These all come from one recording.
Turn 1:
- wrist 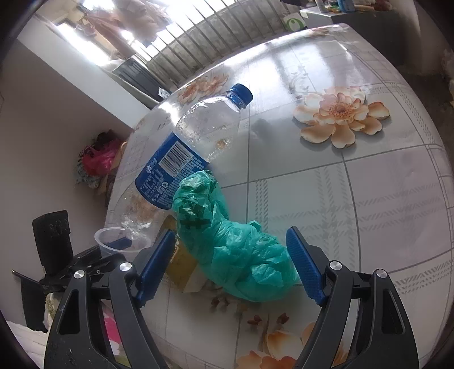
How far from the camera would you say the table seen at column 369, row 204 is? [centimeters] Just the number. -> 11.2
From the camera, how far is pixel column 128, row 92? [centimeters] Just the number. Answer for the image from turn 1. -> 103.2
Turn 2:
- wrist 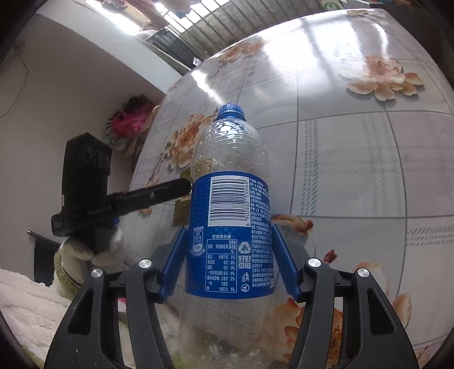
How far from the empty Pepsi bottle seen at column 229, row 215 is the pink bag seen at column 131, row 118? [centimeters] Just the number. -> 127.1
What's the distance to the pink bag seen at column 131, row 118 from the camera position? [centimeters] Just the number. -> 101.7
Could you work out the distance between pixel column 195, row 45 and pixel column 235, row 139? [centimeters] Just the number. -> 261.0
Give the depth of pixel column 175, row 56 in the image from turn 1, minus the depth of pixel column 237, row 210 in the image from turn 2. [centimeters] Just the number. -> 163.8
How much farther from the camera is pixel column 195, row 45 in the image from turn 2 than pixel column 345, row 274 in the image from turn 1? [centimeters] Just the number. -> 173.6
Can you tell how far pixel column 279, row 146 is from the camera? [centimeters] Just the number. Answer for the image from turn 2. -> 17.4
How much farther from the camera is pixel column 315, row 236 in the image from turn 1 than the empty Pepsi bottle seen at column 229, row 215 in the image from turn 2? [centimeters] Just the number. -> 3.1
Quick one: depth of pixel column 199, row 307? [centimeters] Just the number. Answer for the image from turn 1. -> 15.1
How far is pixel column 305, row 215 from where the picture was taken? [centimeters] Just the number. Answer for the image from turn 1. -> 14.1
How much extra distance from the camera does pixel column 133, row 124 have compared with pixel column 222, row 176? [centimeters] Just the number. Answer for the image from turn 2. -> 91.8
